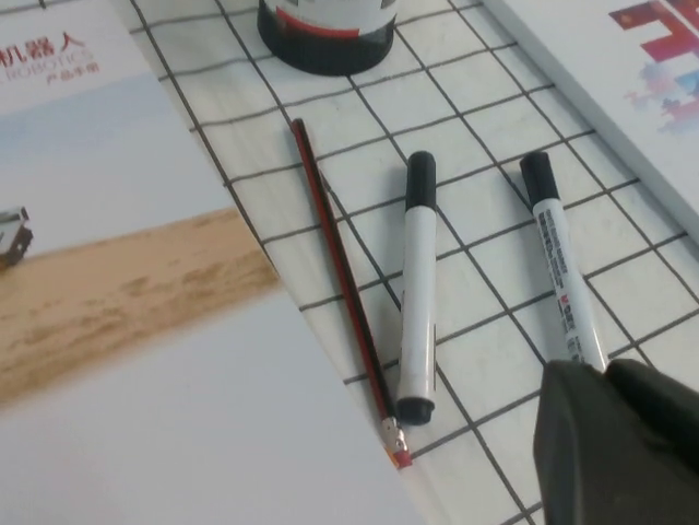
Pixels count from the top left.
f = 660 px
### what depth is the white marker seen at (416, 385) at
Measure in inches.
10.9 in

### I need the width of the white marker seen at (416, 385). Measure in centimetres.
1.4 cm

